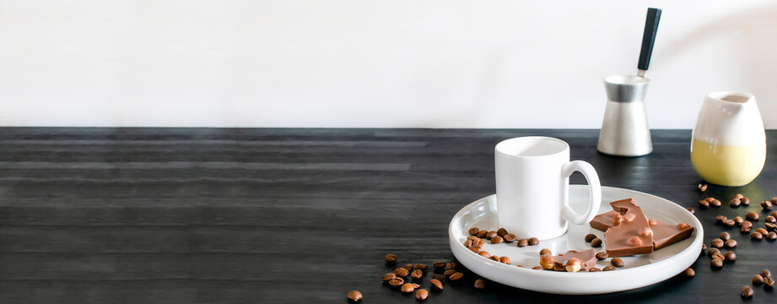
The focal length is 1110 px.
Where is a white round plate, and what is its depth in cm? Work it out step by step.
Position in the image: (574, 241)
Edge pixels: (450, 248), (701, 246)
Size in the image = sqrt((701 - 450)^2 + (248 - 246)^2) = 251 px
True size ≈ 20.0 cm
Distance from the camera = focal length * true size / size in the image = 1110 * 20.0 / 251 = 88.4 cm
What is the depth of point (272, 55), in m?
1.39
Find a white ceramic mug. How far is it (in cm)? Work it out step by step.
Position in the image: (539, 187)
Edge pixels: (507, 139), (566, 230)
Size in the image = sqrt((566 - 507)^2 + (230 - 139)^2) = 108 px
True size ≈ 9.1 cm
Distance from the camera = focal length * true size / size in the image = 1110 * 9.1 / 108 = 93.5 cm
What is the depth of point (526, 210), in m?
0.94
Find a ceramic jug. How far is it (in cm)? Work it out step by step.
Position in the image: (729, 139)
Edge pixels: (727, 185), (730, 92)
Size in the image = sqrt((730 - 727)^2 + (185 - 92)^2) = 93 px
True size ≈ 9.1 cm
Distance from the camera = focal length * true size / size in the image = 1110 * 9.1 / 93 = 108.6 cm
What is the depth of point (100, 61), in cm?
141.8
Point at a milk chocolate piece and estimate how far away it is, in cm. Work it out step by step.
Position in the image: (628, 230)
Edge pixels: (628, 198), (628, 255)
Size in the image = 255 - 198 = 57 px
True size ≈ 4.7 cm
Distance from the camera = focal length * true size / size in the image = 1110 * 4.7 / 57 = 91.5 cm
